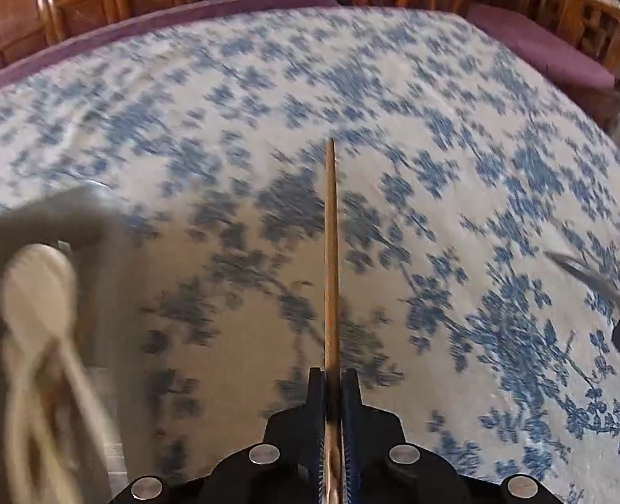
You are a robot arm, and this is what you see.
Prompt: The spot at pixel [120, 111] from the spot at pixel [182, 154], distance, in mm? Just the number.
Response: 129

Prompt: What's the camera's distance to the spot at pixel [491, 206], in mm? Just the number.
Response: 272

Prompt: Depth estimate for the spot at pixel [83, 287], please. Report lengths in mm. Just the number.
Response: 219

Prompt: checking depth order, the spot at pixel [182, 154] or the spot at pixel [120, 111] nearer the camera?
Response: spot at pixel [182, 154]

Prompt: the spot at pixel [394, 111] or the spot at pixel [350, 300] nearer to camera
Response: spot at pixel [350, 300]

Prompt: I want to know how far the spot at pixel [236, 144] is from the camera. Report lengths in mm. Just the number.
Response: 307

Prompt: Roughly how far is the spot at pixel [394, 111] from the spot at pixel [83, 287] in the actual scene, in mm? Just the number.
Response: 306

